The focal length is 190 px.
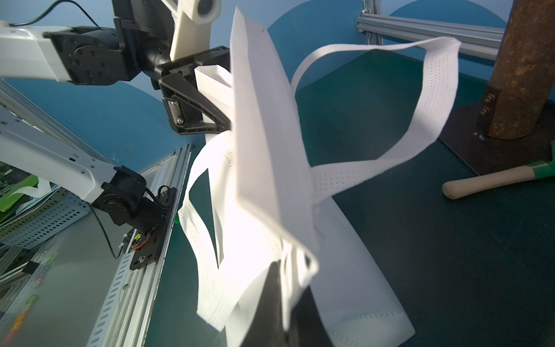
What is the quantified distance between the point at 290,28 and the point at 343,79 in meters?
0.23

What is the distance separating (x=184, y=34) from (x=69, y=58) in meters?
0.17

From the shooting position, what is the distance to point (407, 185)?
30.0cm

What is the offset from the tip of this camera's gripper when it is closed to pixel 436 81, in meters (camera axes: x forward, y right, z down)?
(0.037, 0.104, -0.105)

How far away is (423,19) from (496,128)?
376 millimetres

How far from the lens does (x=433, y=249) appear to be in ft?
0.77

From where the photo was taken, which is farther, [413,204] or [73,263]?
[73,263]

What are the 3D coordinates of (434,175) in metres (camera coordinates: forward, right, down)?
(0.294, 0.239, 0.014)

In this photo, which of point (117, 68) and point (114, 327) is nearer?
point (117, 68)

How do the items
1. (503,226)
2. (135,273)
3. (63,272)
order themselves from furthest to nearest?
1. (63,272)
2. (135,273)
3. (503,226)

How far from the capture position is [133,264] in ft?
1.40

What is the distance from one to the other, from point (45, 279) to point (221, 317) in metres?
0.76

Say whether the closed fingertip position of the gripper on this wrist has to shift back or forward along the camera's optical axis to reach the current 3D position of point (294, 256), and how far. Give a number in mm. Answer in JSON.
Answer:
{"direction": "back", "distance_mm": 22}

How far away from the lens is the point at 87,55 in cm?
23.2

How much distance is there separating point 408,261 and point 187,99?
0.997ft

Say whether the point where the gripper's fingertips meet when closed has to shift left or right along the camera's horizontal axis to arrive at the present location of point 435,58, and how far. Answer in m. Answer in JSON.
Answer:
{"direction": "right", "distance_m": 0.105}

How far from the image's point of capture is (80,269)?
50.9cm

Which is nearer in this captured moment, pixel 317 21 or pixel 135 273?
pixel 135 273

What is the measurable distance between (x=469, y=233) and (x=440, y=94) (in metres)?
0.20

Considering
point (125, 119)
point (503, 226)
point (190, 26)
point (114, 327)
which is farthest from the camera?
point (125, 119)

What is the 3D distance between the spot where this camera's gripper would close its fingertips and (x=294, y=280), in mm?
28

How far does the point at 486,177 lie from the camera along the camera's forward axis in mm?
245

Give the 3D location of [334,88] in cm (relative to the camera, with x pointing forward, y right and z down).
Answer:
(58.4, 17.4, -21.5)

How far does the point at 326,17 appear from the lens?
24.29 inches

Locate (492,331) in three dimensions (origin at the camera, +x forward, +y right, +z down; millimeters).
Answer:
(179, 199, 143)

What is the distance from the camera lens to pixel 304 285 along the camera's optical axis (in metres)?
0.07

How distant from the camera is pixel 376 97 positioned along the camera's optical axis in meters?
0.47
